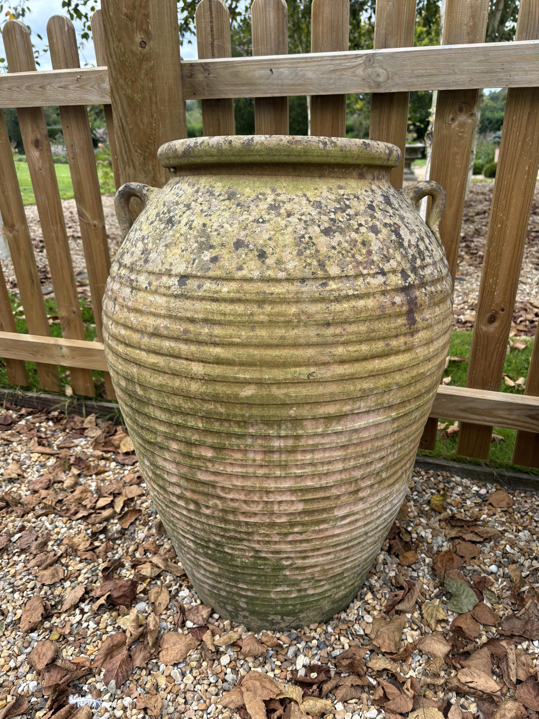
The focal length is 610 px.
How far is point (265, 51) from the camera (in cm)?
129.9
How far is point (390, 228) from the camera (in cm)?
89.5
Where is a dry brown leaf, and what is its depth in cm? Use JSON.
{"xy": [478, 680], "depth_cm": 103.1}
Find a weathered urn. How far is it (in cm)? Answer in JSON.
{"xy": [276, 362], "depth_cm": 83.0}
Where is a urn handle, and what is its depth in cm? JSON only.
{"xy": [435, 208], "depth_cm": 105.5}
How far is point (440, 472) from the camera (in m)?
1.57
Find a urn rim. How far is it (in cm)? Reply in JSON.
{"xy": [278, 150], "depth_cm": 86.0}
